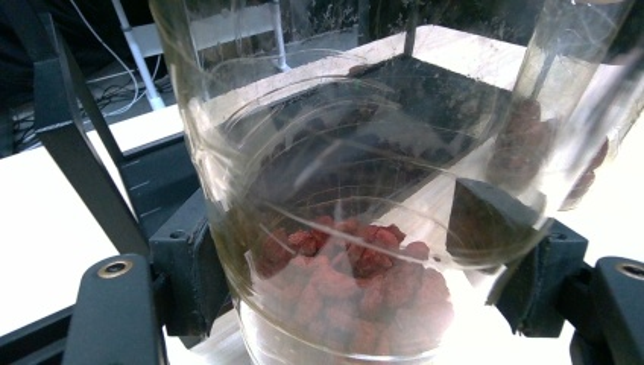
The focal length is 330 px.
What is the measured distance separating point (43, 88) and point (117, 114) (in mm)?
2200

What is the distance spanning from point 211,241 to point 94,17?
7.739 feet

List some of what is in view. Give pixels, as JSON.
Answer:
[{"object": "jar", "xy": [357, 228]}]

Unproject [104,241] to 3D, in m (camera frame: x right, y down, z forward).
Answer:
(-0.167, 0.045, 0.249)

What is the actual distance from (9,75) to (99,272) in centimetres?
248.4

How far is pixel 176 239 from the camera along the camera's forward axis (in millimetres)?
70

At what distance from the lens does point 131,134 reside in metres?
0.379

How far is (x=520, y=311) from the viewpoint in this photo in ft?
0.252

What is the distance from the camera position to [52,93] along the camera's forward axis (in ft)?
0.367

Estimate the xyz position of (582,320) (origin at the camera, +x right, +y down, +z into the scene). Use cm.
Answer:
(5.4, 2.8, 6.8)

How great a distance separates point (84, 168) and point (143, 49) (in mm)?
2150

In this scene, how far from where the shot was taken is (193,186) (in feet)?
0.934

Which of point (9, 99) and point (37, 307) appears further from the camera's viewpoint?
point (9, 99)

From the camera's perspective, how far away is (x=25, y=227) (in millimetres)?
265

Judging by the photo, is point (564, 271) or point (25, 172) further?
point (25, 172)

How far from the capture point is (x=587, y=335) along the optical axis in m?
0.067

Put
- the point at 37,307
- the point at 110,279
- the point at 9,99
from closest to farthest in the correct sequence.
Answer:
the point at 110,279 → the point at 37,307 → the point at 9,99

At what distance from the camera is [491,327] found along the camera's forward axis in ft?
0.612
